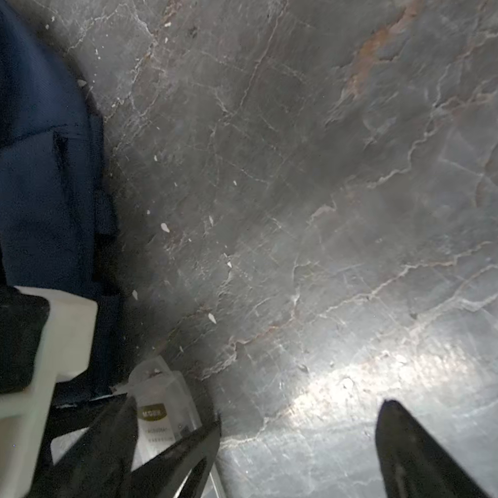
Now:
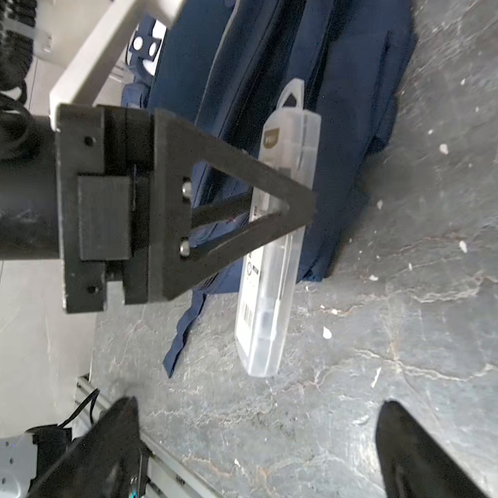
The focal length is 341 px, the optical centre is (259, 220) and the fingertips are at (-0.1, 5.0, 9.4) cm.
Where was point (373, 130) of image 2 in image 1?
[88, 233]
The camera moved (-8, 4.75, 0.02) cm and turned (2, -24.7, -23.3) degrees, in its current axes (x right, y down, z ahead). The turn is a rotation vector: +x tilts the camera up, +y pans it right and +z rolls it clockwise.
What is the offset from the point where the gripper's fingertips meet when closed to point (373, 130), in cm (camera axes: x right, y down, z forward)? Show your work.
In image 1: (88, 233)
Lens distortion: small
Without the rotation = (88, 233) rotated by (-2, 24.7, 23.3) degrees = (249, 209)
Disparity in x = 249 − 373 = -124 px
Pixels from centre = 249 − 259 = -10 px
Depth = (focal length × move right − pixels from centre × move ahead) ÷ disparity = (341 × (-8) − (-10) × 0.02) ÷ (-124) = (-2728 − (-0.2)) ÷ (-124) = -2727.8 ÷ (-124) = 22.0 cm
Right of the camera ≈ 7.4 cm
Down from the camera ≈ -5.5 cm
From the fingertips = (right, down, depth) − fingertips = (7.4, -5.5, 22.0) − (-0.1, 5.0, 9.4) = (7.5, -10.5, 12.6) cm
Would the fingertips close on that exact spot? no
